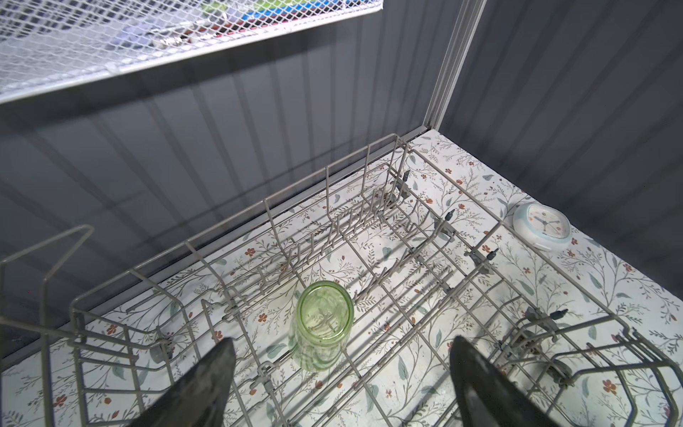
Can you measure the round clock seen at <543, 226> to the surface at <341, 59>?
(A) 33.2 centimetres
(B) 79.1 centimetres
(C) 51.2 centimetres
C
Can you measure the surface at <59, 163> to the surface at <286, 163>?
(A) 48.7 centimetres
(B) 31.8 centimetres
B
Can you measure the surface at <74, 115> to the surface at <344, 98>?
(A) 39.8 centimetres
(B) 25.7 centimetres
A
